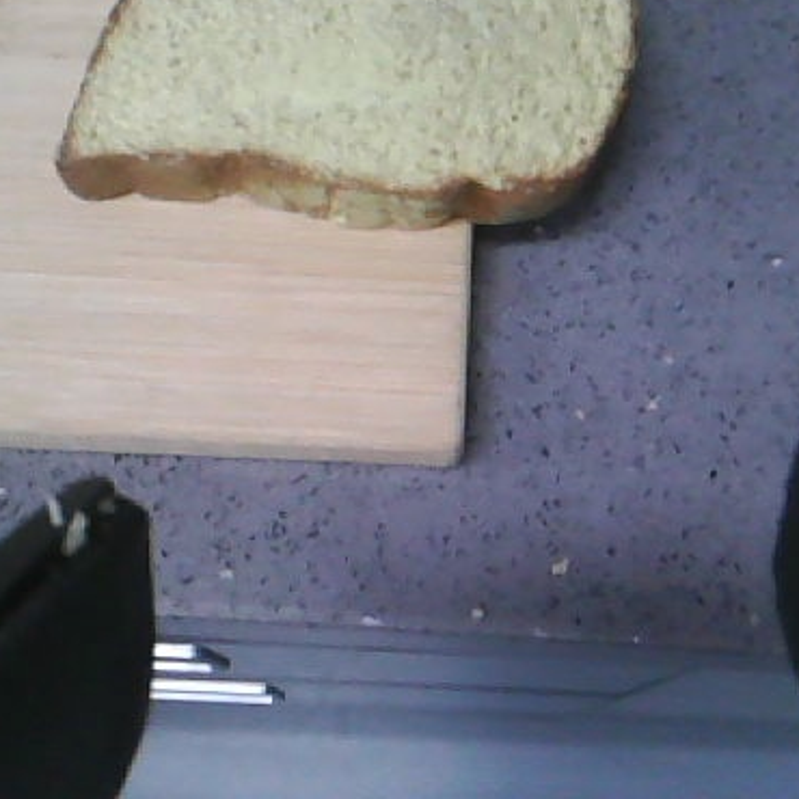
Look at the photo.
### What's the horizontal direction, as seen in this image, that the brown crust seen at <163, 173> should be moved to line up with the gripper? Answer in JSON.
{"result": "right"}

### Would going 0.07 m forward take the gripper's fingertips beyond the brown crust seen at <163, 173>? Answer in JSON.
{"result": false}

